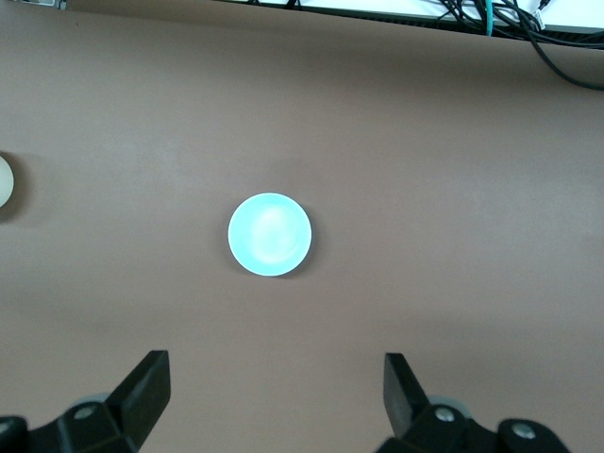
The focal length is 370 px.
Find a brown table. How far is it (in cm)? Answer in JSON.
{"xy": [454, 189], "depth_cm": 56.5}
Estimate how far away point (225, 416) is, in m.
0.568
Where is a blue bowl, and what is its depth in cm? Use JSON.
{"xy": [269, 236], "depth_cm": 56.5}
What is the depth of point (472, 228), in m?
0.564
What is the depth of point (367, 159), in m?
0.569
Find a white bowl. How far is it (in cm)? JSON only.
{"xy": [5, 179], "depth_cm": 56.4}
